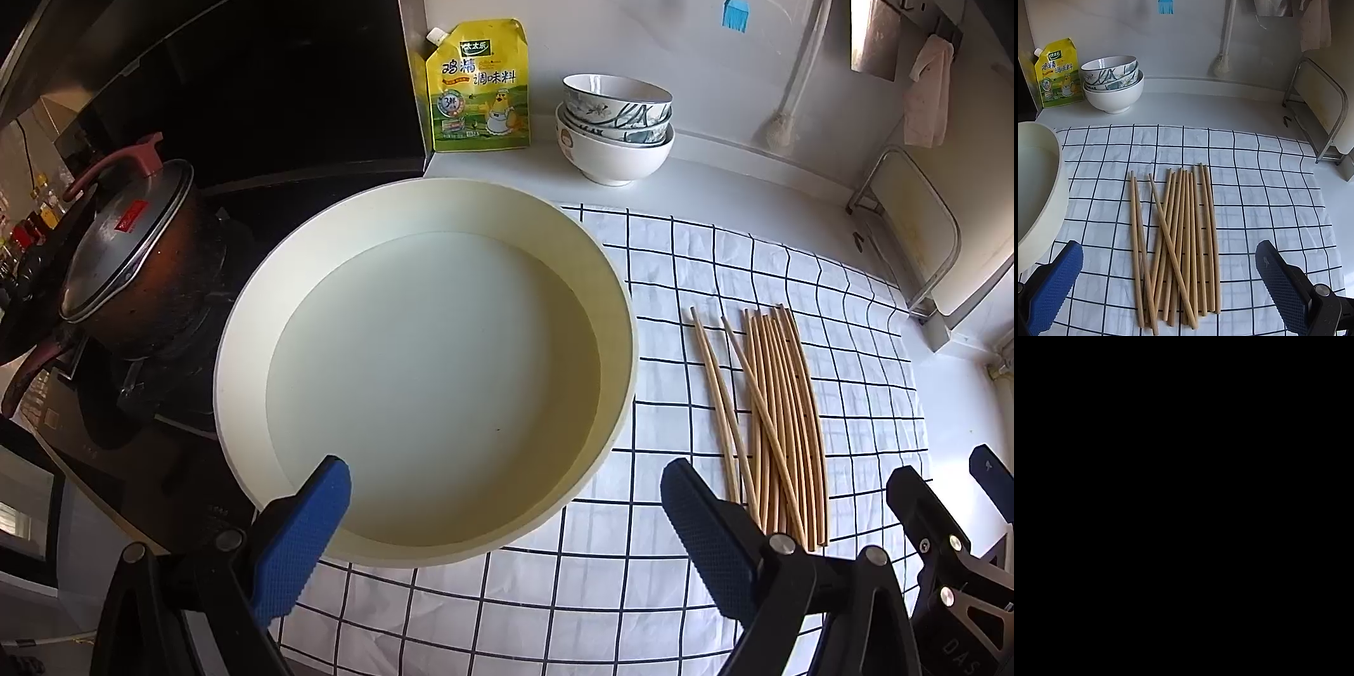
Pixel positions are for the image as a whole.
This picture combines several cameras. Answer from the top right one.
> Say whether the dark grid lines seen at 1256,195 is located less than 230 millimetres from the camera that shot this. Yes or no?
No
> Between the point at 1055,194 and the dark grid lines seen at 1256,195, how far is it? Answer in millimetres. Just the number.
299
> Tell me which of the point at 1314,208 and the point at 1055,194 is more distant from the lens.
point at 1314,208
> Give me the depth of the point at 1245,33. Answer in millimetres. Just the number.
416
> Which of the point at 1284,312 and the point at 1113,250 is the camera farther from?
point at 1113,250
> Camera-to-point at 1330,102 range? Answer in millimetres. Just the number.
350
